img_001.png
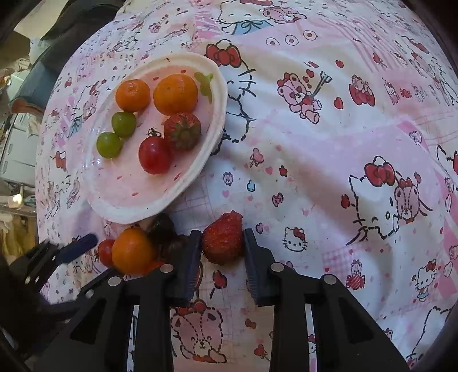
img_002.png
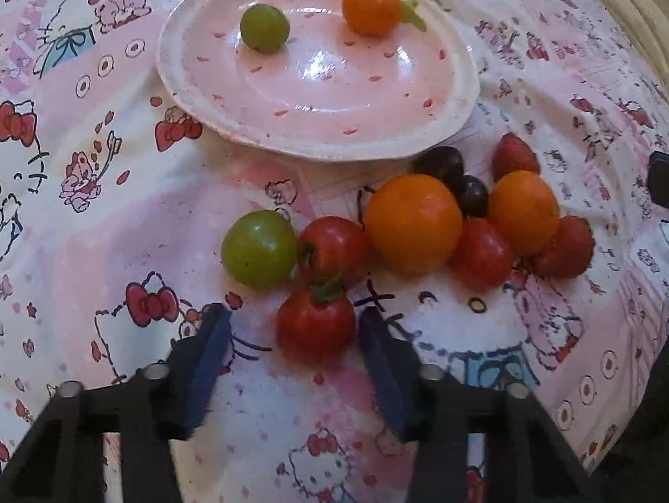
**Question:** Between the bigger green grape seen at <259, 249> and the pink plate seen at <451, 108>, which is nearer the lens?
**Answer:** bigger green grape

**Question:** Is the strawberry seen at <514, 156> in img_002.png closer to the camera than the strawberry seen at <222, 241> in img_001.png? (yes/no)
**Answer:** no

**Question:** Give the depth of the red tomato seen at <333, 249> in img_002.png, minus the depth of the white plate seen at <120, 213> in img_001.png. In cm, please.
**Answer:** -2.5

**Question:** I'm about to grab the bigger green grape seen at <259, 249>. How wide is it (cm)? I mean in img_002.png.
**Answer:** 2.9

